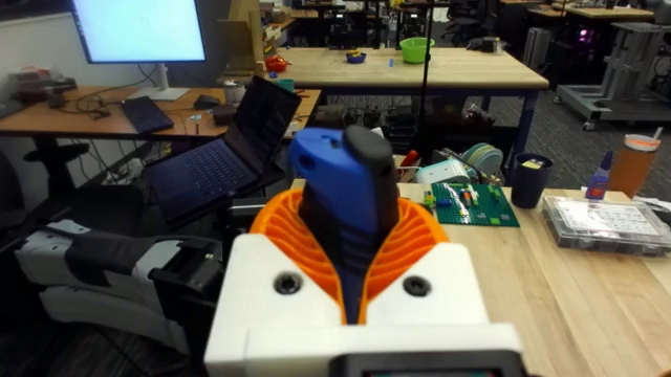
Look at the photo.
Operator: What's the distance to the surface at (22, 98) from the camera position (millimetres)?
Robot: 1792 millimetres.
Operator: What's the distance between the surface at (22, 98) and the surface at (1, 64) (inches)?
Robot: 8.5 inches.
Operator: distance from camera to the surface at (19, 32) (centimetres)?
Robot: 192.8 centimetres.
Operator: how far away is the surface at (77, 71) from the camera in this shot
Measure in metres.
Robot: 2.314 metres.
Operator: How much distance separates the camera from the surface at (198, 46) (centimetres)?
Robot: 181.8 centimetres.
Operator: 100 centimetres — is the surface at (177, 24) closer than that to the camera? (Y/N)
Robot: N.
